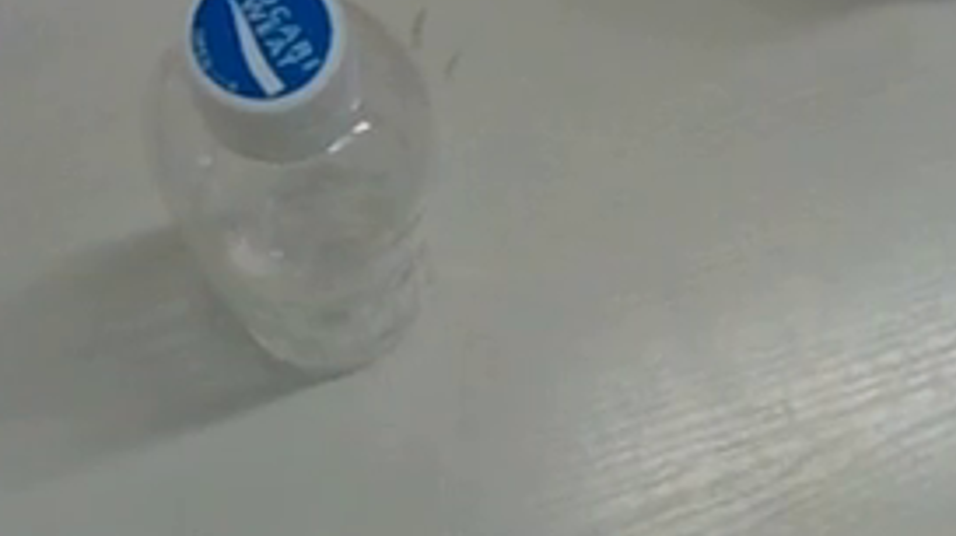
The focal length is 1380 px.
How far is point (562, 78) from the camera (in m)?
0.47
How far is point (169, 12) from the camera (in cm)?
45.3
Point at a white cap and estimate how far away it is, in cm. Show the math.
Position in the image: (264, 36)
Edge pixels: (192, 82), (348, 43)
Size in pixels = sqrt((348 - 192)^2 + (82 - 43)^2) = 161 px
Actual size ≈ 2.8 cm
Distance from the camera = focal length * actual size / size in pixels = 1380 * 2.8 / 161 = 24.0 cm
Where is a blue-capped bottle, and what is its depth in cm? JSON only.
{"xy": [288, 99], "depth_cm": 24.0}
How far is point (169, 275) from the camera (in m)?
0.44
